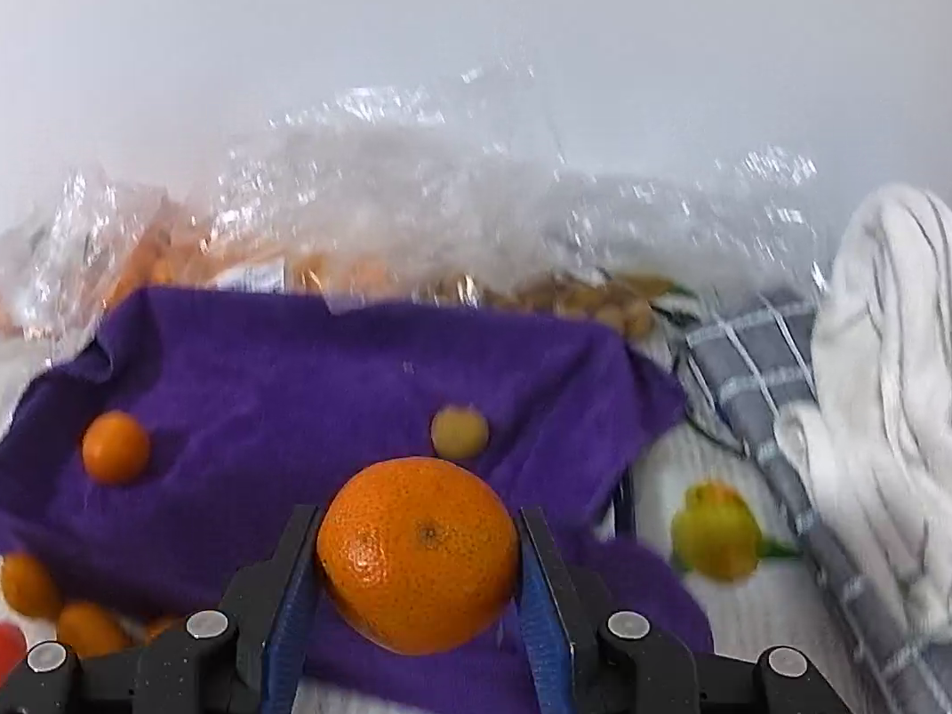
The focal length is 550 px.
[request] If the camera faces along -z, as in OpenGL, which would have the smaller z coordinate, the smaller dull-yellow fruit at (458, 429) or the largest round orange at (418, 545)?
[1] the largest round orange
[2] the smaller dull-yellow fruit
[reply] [2] the smaller dull-yellow fruit
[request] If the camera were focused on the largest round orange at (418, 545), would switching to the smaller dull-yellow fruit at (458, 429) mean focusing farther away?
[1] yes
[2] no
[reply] [1] yes
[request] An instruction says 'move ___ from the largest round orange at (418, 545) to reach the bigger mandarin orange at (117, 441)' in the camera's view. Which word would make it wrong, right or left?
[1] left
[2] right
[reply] [2] right
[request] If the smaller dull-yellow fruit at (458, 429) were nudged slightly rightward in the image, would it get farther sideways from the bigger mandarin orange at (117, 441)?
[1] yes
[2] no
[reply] [1] yes
